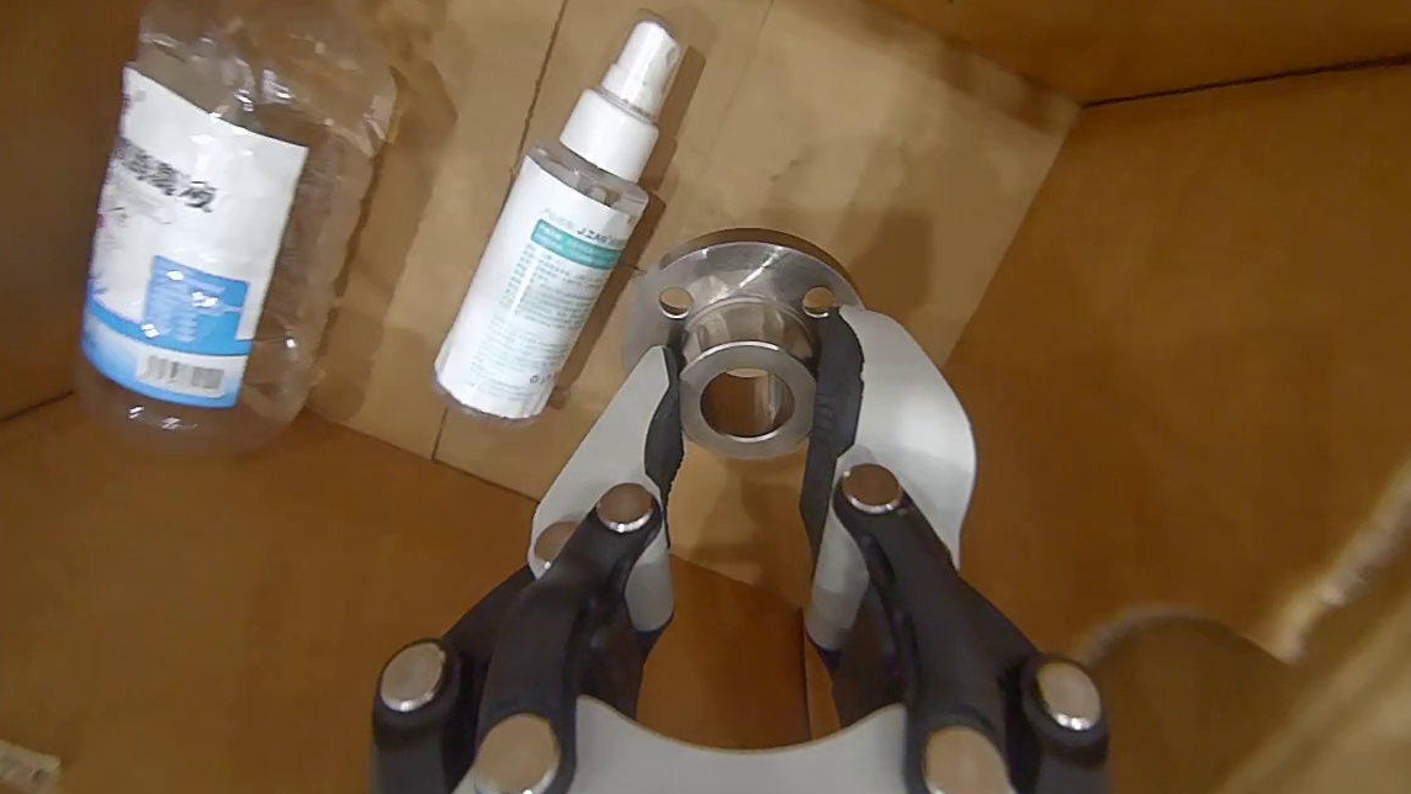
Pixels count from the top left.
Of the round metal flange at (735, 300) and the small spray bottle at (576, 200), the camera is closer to the round metal flange.
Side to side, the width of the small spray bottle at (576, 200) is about 3.6 centimetres.
